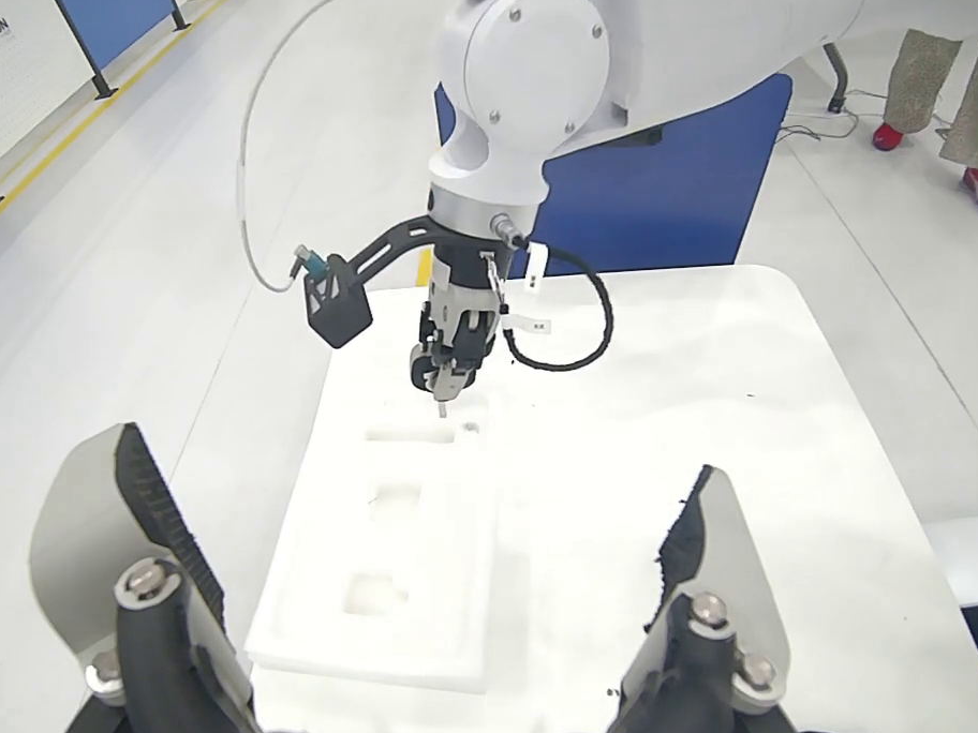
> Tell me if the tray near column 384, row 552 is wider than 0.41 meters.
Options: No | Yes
No
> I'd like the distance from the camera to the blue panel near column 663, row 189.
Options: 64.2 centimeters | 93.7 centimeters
64.2 centimeters
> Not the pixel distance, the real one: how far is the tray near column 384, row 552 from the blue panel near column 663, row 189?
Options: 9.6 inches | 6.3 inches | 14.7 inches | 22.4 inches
22.4 inches
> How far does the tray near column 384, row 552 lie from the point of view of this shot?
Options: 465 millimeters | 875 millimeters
465 millimeters
